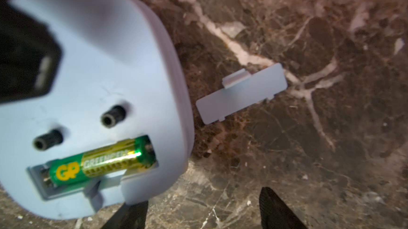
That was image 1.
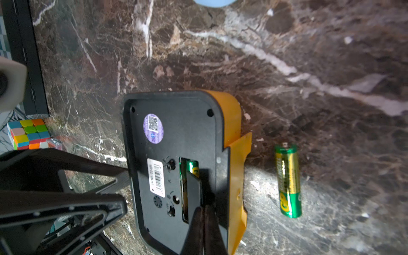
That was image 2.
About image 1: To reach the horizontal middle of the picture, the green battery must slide right.
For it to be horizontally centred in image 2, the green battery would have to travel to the left.
